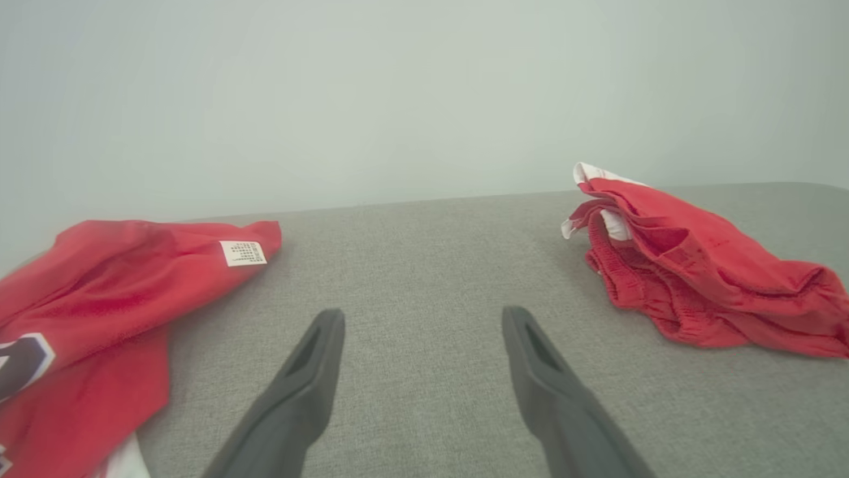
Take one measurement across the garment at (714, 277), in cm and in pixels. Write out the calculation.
Actual size ≈ 8.1 cm
Edge pixels: (687, 342), (735, 228)
Apparent size = √((735 - 687)² + (342 - 228)²) = 124 px
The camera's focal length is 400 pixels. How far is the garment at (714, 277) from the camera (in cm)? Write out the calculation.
Depth = focal length · actual size / apparent size = 400 · 8.1 / 124 = 26.1 cm
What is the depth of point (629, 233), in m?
0.274
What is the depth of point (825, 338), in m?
0.249
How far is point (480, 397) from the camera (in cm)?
23.1
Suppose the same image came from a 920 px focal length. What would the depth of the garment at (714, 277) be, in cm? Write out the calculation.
Depth = focal length · actual size / apparent size = 920 · 8.1 / 124 = 60.1 cm
